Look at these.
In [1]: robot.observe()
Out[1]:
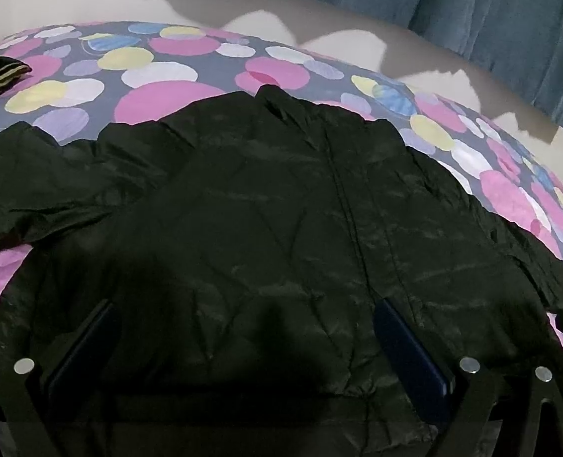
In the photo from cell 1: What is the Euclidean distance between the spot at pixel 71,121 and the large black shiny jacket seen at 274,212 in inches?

11 inches

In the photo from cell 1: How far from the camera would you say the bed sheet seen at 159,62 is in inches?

17 inches

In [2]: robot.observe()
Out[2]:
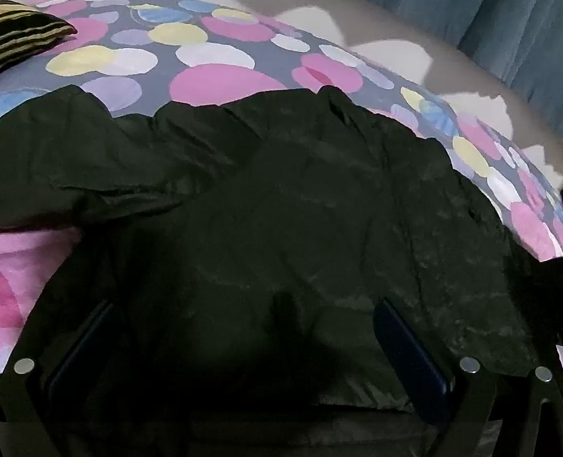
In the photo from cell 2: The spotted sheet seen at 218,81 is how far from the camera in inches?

14 inches

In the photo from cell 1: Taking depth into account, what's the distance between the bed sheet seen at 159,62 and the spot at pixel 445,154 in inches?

21 inches

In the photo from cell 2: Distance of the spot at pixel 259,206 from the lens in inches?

9 inches

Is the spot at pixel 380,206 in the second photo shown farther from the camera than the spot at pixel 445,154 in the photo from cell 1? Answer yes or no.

no

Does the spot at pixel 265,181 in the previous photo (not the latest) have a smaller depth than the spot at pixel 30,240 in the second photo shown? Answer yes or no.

no

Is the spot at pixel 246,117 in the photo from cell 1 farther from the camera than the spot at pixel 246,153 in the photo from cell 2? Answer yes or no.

yes

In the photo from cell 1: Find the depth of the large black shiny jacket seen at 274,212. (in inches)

10 inches

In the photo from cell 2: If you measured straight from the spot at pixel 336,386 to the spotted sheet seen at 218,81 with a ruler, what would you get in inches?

14 inches

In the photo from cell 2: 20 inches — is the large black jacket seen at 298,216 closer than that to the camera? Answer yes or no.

yes

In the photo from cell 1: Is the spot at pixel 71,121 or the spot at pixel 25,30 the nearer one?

the spot at pixel 71,121

